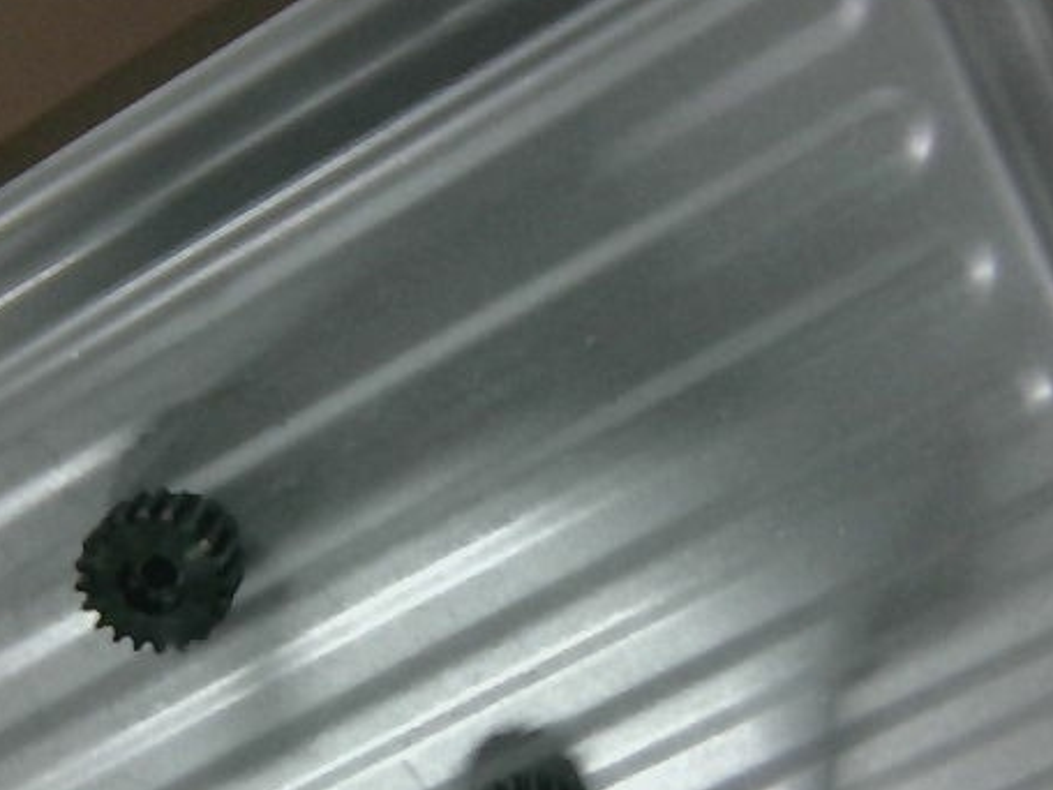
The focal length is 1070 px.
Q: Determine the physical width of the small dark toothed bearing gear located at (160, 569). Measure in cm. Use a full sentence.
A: The estimated width of the small dark toothed bearing gear located at (160, 569) is 2.2 centimeters.
